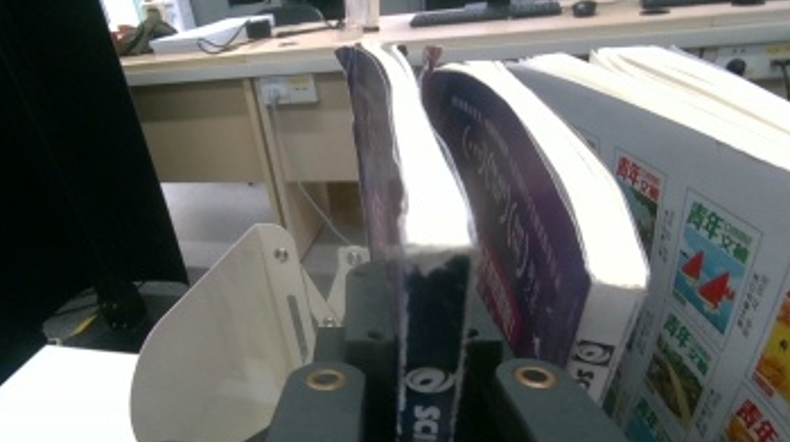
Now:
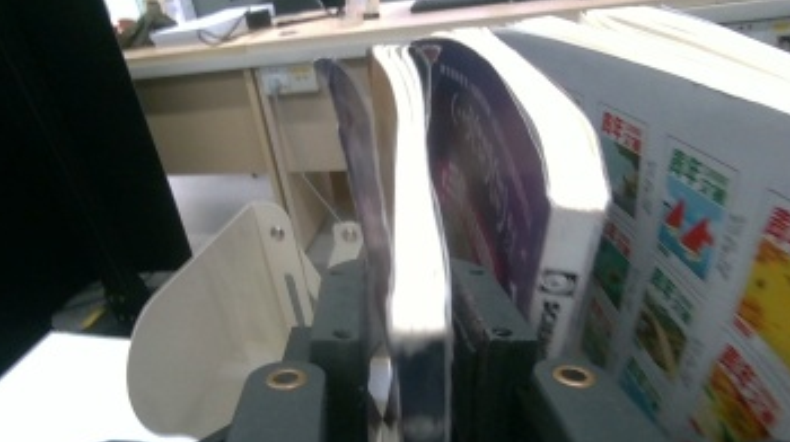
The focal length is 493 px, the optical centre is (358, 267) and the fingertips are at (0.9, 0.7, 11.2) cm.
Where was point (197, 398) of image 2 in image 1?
[199, 415]
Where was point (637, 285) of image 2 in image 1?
[650, 328]
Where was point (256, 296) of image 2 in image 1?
[257, 316]
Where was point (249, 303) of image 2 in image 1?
[251, 323]
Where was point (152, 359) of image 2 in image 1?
[157, 375]
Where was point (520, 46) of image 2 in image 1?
[533, 83]
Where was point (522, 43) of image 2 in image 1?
[536, 81]
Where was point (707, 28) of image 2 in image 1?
[723, 77]
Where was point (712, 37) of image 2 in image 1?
[729, 88]
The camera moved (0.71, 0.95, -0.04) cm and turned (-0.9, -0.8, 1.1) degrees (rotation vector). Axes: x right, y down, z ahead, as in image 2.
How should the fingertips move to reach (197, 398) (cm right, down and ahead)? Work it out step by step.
In image 1: (199, 415)
Lens distortion: small
Corrected for the turn = (199, 415) rotated by (0.9, 0.8, -1.1) degrees = (210, 409)
Disparity in x = 210 − 197 = 13 px
Pixels from centre = 210 − 358 = -148 px
Depth = (focal length × move right − pixels from centre × move ahead) / disparity = (493 × 0.71 − (-148) × (-0.04)) / 13 = (350.03 − 5.92) / 13 = 344.11 / 13 = 26.5 cm
Right of the camera = (x − centre x) × depth / focal length = (197 − 358) × 26.5 / 493 = -8.7 cm
Down from the camera = (y − centre y) × depth / focal length = (398 − 267) × 26.5 / 493 = 7.0 cm
From the fingertips = (right, down, depth) − fingertips = (-8.7, 7.0, 26.5) − (0.9, 0.7, 11.2) = (-9.6, 6.3, 15.3) cm
Between the fingers? no
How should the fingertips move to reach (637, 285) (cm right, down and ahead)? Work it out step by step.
In image 1: (650, 328)
Lens distortion: small
Corrected for the turn = (650, 328) rotated by (0.9, 0.8, -1.1) degrees = (660, 315)
Disparity in y = 315 − 285 = 30 px
Pixels from centre = 315 − 267 = 48 px
Depth = (focal length × move down − pixels from centre × move ahead) / disparity = (493 × 0.95 − 48 × (-0.04)) / 30 = (468.35 − (-1.92)) / 30 = 470.27 / 30 = 15.7 cm
Right of the camera = (x − centre x) × depth / focal length = (637 − 358) × 15.7 / 493 = 8.9 cm
Down from the camera = (y − centre y) × depth / focal length = (285 − 267) × 15.7 / 493 = 0.6 cm
From the fingertips = (right, down, depth) − fingertips = (8.9, 0.6, 15.7) − (0.9, 0.7, 11.2) = (8.0, -0.1, 4.5) cm
Between the fingers? no
